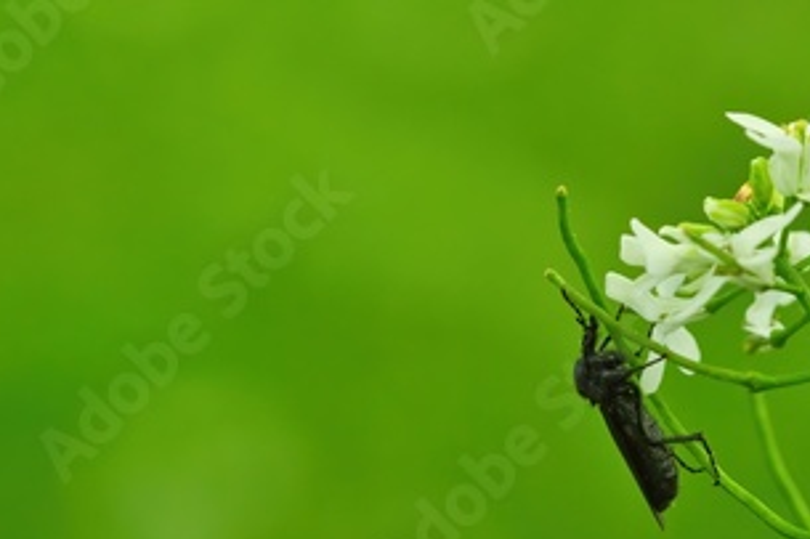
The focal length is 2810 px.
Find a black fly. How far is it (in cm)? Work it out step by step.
Pixel: (630, 418)
Opposite edges: (564, 296), (673, 500)
Apparent size = sqrt((673 - 564)^2 + (500 - 296)^2) = 231 px
Real size ≈ 1.2 cm
Depth = focal length * real size / apparent size = 2810 * 1.2 / 231 = 14.6 cm
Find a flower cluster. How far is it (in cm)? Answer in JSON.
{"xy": [763, 232], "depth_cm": 11.9}
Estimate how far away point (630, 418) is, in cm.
14.9
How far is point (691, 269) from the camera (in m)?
0.121
